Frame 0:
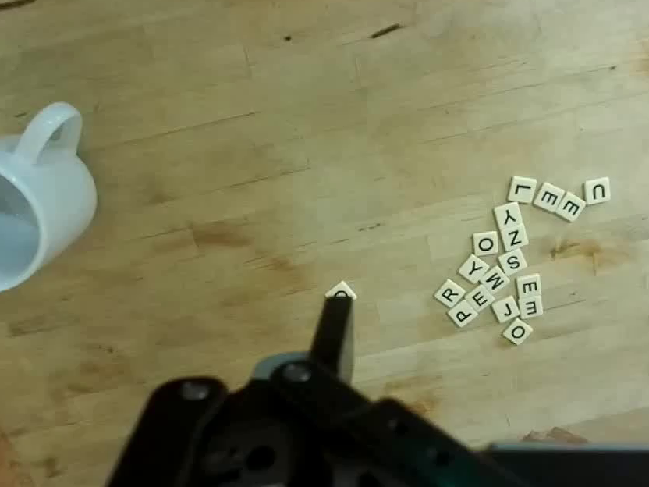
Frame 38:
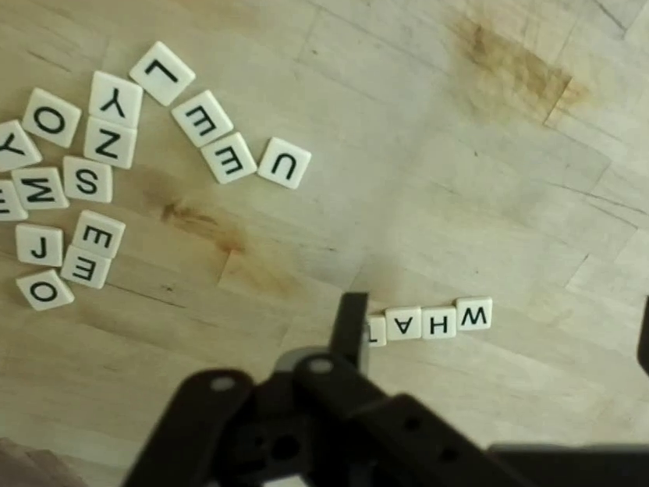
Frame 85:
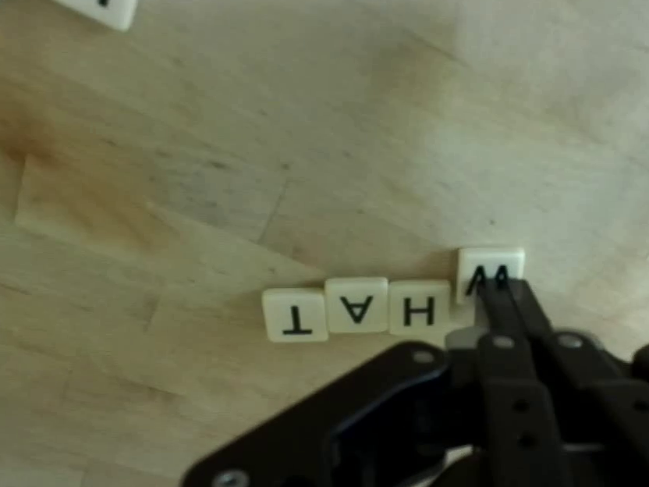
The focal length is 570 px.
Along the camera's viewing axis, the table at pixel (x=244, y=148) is 15 centimetres out.
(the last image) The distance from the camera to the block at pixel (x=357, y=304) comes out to 17 centimetres.
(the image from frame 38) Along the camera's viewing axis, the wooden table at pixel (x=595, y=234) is 27 centimetres out.
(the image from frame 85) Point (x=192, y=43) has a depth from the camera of 14 centimetres.
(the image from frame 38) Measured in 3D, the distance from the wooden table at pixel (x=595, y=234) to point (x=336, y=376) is 21 centimetres.
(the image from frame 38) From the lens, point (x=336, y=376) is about 11 centimetres away.
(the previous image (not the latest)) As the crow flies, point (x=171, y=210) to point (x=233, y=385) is 18 centimetres.
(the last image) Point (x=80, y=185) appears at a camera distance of 16 centimetres.
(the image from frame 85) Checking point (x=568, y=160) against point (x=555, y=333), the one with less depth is point (x=555, y=333).
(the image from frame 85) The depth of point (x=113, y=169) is 16 centimetres.
